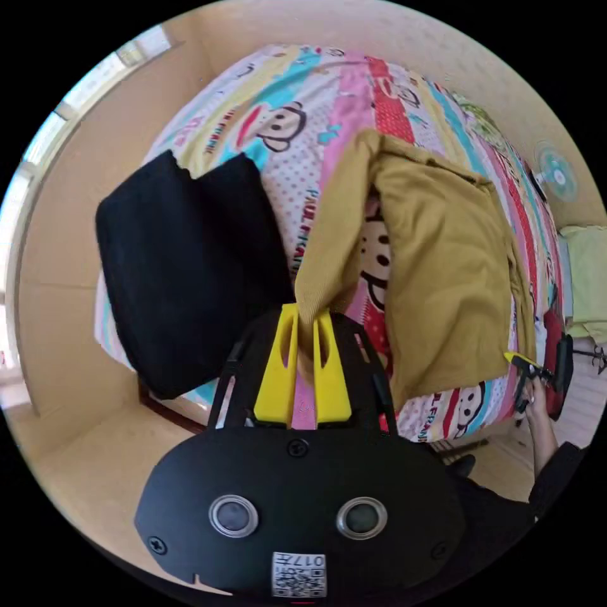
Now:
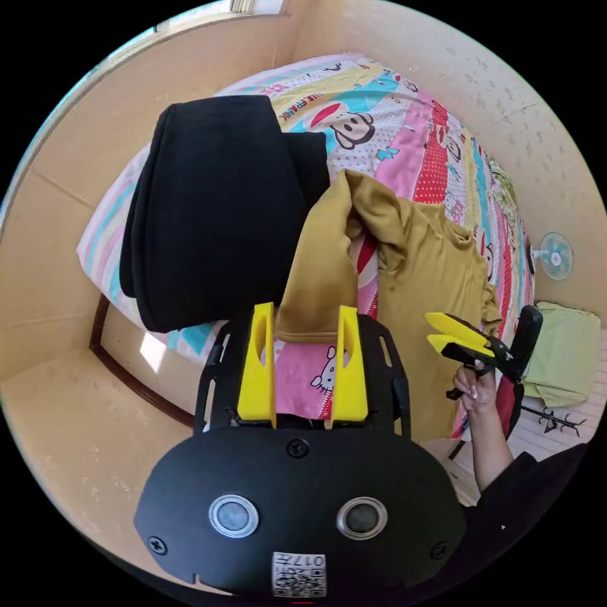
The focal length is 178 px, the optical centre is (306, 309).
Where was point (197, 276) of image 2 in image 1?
[171, 361]
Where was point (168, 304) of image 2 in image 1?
[161, 385]
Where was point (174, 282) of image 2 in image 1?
[157, 369]
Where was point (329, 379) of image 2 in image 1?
hidden
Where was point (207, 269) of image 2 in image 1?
[175, 353]
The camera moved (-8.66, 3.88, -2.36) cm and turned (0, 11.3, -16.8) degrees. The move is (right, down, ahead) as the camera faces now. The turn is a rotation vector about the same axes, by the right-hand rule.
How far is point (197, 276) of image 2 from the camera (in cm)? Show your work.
In image 1: (171, 361)
Lens distortion: too large to triangulate
Depth ~ 15.1 cm
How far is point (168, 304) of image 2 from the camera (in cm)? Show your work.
In image 1: (161, 385)
Lens distortion: too large to triangulate
Depth ~ 14.6 cm
